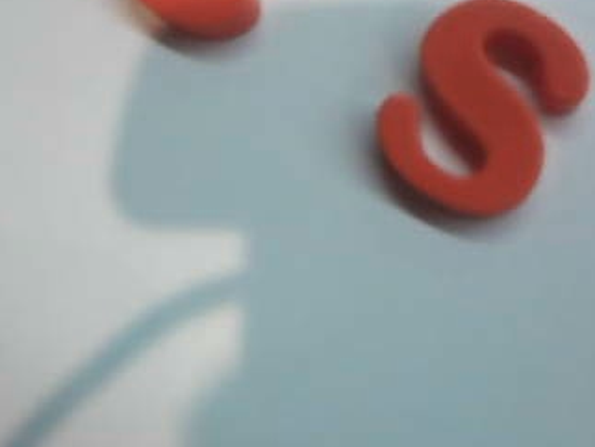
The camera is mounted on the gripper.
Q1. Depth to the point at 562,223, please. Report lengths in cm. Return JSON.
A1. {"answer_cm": 9.7}

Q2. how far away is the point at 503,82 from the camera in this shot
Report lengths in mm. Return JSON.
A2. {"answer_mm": 95}

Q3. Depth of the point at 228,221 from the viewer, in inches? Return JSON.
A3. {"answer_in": 4.1}

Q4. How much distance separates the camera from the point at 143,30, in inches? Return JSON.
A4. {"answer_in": 4.2}

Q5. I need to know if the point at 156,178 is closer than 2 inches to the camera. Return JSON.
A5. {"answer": false}

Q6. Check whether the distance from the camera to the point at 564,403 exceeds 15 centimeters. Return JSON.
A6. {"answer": false}

